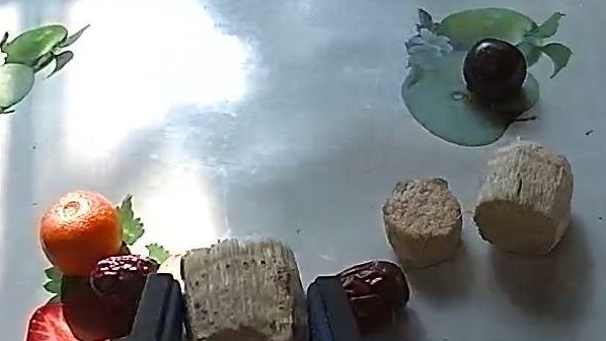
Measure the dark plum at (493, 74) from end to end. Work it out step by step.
Actual size ≈ 2.9 cm
Endpoints: (488, 108), (499, 39)
Size in the image = √((499 − 488)² + (108 − 39)²) = 70 px
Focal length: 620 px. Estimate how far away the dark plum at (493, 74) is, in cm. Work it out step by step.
Depth = focal length × actual size ÷ size in the image = 620 × 2.9 ÷ 70 = 25.7 cm
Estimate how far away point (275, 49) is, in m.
0.307
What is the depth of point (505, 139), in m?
0.233
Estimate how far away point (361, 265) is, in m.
0.194
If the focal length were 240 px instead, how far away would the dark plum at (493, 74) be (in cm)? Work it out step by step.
Depth = focal length × actual size ÷ size in the image = 240 × 2.9 ÷ 70 = 9.9 cm
